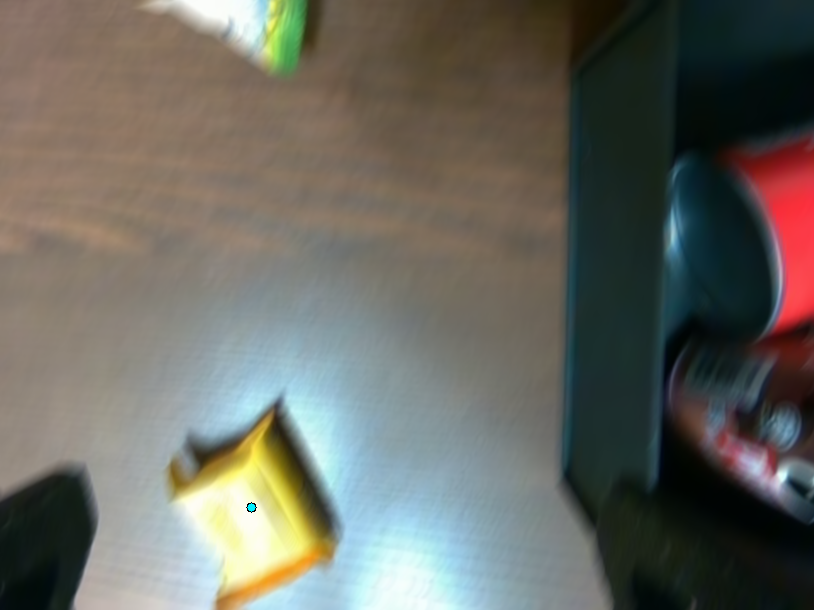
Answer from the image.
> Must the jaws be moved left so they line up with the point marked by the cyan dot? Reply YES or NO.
YES.
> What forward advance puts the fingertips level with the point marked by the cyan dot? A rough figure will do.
0.11 metres.
